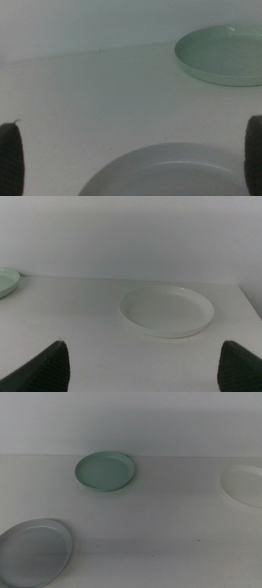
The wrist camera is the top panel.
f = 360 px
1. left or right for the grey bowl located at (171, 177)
Right.
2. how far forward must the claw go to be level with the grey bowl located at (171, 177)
19.9 cm.
